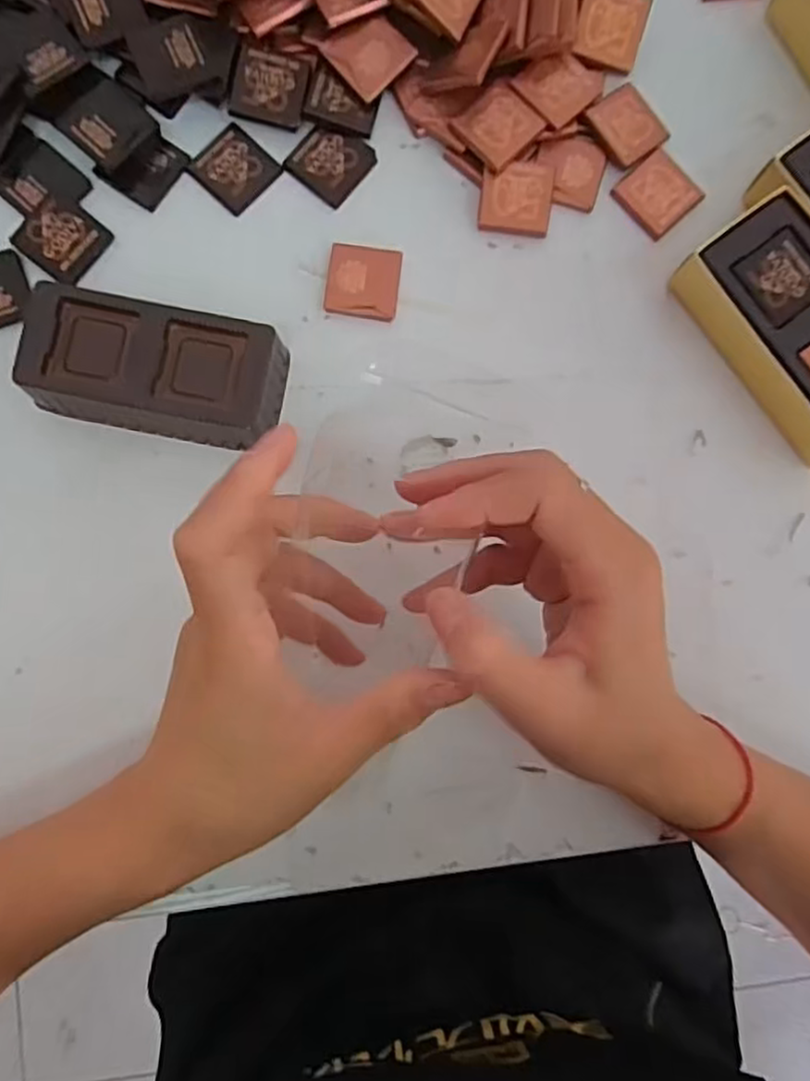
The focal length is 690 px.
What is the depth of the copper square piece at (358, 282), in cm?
33.0
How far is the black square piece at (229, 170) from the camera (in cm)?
33.3
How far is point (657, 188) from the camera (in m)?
0.333
